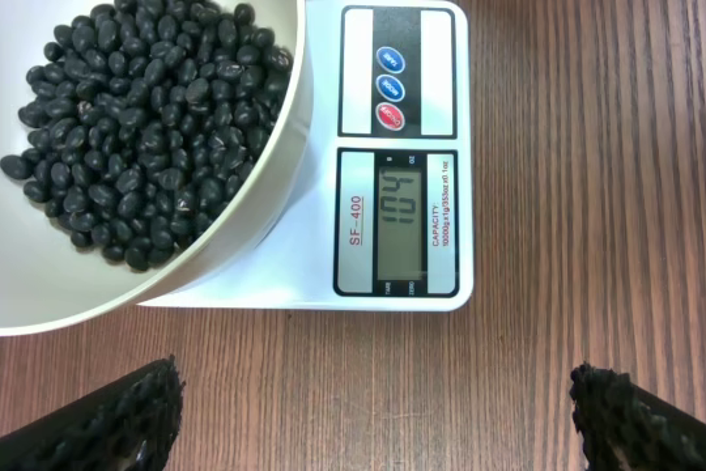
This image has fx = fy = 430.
> The round plain white bowl at (x=42, y=287) within 7cm of the fingers' ends?
Nope
> What left-right shift would put the TCP in line with the scale at (x=365, y=249)?
1.0cm left
> What's the tool-frame vertical offset between the gripper's line and the display at (x=400, y=181)?
0.9cm up
> How far is the display at (x=400, y=181) displaced sideways from the gripper fingers?
0.6cm right
> What's the z-distance of the scale at (x=365, y=249) from the camera?
19.1cm
> Along the approach direction, how far is the display at (x=400, y=181) past the fingertips?
11.6cm
